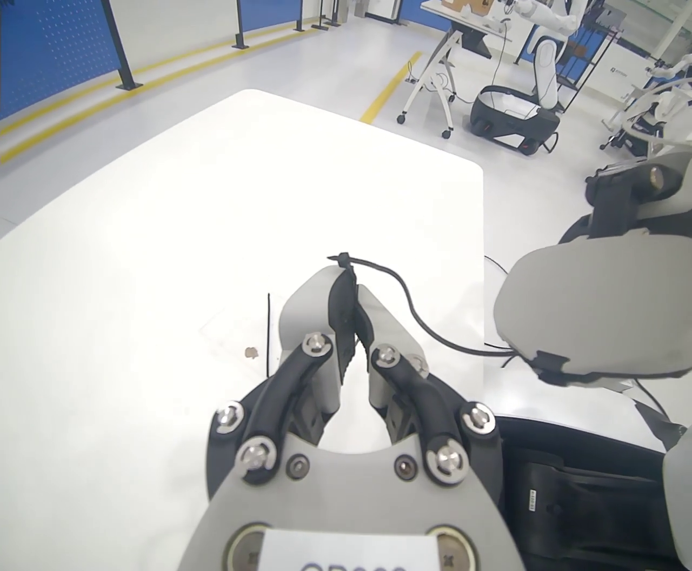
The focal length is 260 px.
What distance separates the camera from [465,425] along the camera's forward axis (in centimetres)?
7.1

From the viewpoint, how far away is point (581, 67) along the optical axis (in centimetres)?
330.8

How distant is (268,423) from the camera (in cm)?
6.5

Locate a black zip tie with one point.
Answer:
[411, 309]

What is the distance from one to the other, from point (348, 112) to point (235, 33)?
1.587 meters

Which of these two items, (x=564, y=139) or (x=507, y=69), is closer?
(x=564, y=139)

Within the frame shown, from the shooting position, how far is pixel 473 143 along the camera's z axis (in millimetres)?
2123

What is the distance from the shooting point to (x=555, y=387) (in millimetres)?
586

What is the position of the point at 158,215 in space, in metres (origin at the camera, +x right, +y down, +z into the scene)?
(-0.261, -0.094, 0.335)

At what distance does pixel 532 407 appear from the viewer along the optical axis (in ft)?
1.800

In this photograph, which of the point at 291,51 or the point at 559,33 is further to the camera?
the point at 291,51

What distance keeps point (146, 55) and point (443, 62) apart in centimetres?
263.8

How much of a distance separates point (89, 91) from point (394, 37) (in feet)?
14.379

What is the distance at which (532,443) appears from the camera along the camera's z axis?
0.568m

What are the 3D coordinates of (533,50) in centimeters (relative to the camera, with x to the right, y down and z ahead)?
(134.2, -175.5, 175.0)

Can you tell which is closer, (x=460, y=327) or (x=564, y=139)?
(x=460, y=327)

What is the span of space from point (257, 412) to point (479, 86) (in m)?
4.280

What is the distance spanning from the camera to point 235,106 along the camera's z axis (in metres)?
0.536
